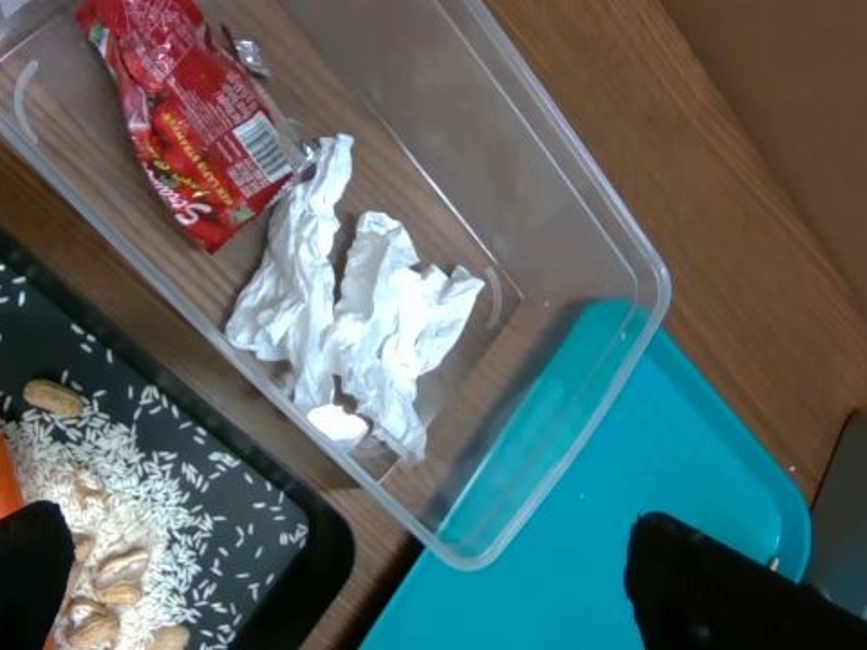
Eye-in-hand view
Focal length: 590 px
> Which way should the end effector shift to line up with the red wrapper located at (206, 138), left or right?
Looks like left.
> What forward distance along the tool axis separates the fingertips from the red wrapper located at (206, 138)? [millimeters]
Around 221 mm forward.
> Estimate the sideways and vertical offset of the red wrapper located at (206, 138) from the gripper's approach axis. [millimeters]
The gripper should go 69 mm left and 30 mm up.
